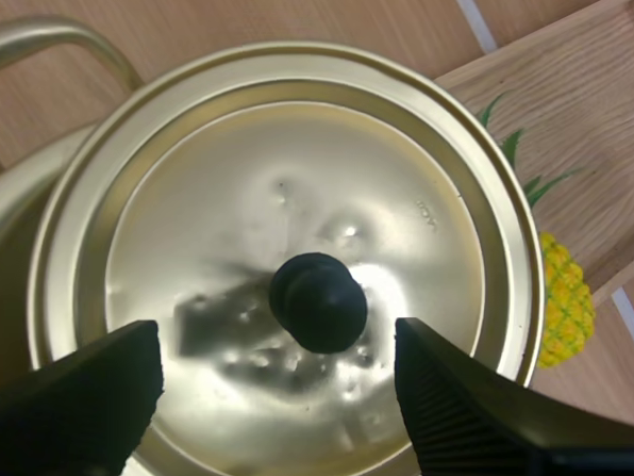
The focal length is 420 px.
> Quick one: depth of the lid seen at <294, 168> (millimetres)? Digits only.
145
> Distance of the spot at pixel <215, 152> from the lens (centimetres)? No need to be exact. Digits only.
14
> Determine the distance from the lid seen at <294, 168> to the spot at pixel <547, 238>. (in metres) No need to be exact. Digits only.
0.13
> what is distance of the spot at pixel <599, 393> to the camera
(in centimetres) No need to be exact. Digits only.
27
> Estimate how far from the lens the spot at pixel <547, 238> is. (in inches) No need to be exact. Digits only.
8
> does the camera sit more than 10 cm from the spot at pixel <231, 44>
Yep.
